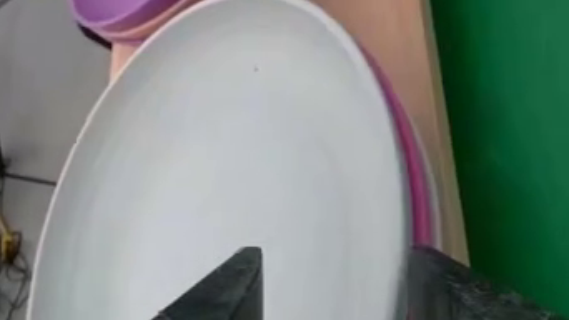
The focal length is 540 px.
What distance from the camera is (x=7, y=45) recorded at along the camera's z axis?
291.9cm

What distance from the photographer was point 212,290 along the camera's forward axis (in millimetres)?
84

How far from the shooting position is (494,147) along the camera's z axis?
20.5 centimetres

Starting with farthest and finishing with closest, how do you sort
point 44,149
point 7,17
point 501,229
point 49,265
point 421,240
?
point 7,17, point 44,149, point 49,265, point 501,229, point 421,240

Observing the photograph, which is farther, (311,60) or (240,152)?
(240,152)

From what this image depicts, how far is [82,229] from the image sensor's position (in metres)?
0.225

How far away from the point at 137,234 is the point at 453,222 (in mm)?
127

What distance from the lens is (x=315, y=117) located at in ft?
0.563

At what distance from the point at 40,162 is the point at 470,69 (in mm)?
2378

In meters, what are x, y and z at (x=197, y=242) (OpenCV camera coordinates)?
(-0.033, 0.032, 0.206)

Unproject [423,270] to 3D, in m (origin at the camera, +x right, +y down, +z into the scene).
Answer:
(0.026, 0.021, 0.099)

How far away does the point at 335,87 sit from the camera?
16.4 cm

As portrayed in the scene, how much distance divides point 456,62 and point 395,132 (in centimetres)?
10.6

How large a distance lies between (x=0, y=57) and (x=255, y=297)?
3.272 metres

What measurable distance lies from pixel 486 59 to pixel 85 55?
2337mm

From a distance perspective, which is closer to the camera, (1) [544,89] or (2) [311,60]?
(2) [311,60]

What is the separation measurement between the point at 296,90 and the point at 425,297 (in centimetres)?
9.7

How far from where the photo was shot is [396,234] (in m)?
0.129

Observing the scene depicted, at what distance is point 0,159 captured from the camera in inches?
101.72

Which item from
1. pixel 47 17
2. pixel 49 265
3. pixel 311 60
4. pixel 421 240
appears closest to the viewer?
pixel 421 240

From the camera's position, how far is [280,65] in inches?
7.27

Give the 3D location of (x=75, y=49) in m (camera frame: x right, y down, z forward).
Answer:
(-0.917, -0.484, 2.396)

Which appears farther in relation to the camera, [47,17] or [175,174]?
[47,17]
